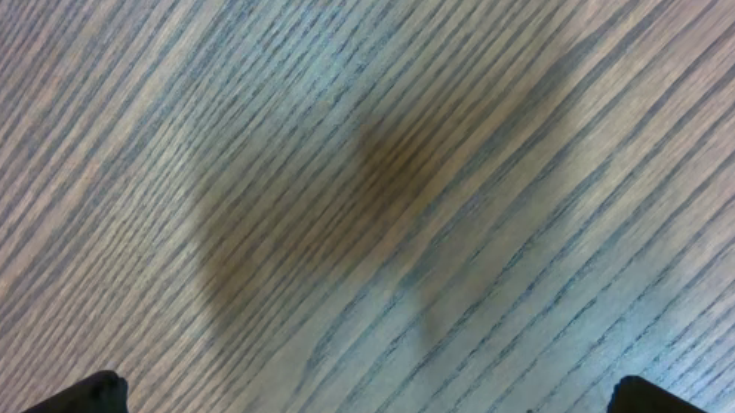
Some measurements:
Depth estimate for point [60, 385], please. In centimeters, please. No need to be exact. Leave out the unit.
17
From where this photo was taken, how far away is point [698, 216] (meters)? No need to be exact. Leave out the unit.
0.15
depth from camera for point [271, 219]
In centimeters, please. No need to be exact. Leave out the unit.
15
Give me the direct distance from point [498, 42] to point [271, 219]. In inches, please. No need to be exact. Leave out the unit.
3
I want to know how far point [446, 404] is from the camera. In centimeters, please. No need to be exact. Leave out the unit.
16
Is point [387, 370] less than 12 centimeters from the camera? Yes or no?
no
